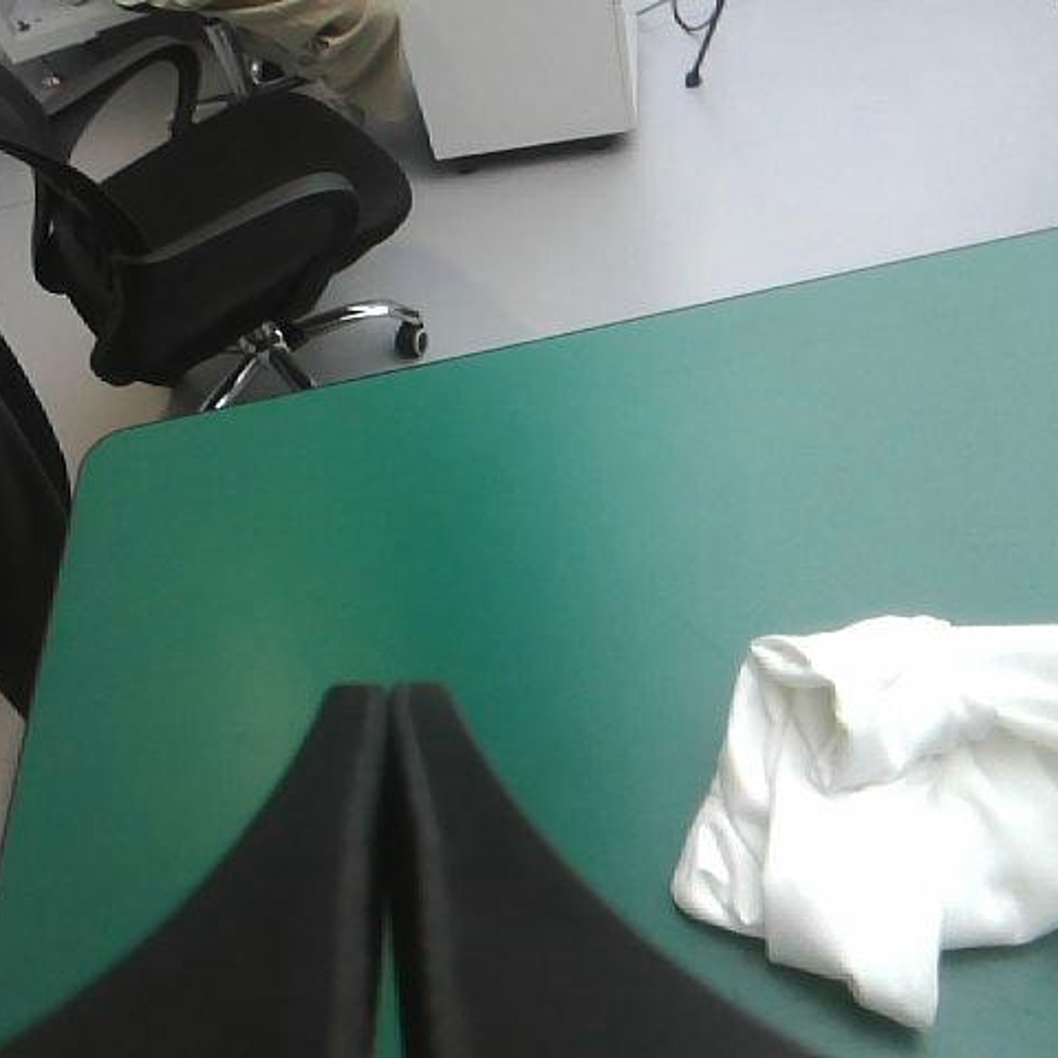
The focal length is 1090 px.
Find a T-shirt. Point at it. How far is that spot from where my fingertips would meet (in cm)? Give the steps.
Where the fingertips would meet: at (400, 760), depth ≈ 12.0 cm
T-shirt: at (904, 816), depth ≈ 46.5 cm
Forward = object depth − fingertip depth = 46.5 − 12.0 = 34.5 cm
Right of the fingertips ≈ 21.7 cm
Down from the fingertips ≈ 11.3 cm
Straight-line distance = √(forward² + right² + down²) = √(34.5² + 21.7² + 11.3²) = 42.3 cm
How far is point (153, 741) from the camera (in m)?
0.61
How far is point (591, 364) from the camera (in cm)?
68.8
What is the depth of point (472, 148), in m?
2.10
